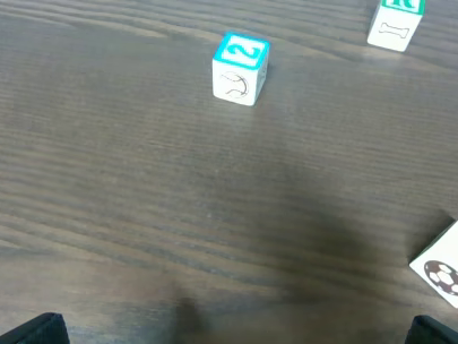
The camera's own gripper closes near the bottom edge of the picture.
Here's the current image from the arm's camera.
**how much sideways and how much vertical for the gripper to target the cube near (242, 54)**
Right 0.006 m / up 0.055 m.

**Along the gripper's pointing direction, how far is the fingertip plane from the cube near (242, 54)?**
0.171 m.

